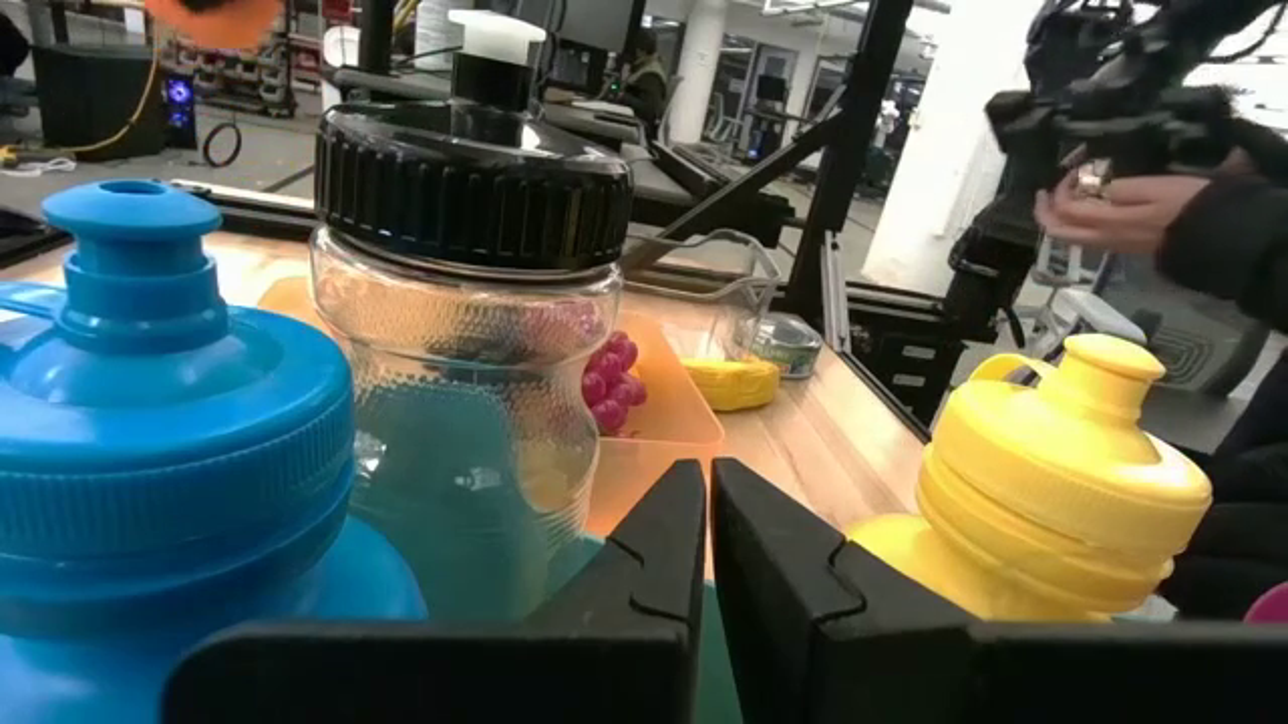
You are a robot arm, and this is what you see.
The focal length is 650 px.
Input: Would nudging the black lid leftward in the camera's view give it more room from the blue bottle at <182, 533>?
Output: no
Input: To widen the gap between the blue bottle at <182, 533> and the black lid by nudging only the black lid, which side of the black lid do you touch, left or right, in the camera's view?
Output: left
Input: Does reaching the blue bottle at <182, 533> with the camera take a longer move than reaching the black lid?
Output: no
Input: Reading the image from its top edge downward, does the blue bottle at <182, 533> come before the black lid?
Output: no
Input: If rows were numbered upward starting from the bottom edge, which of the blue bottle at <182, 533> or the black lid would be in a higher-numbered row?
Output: the black lid
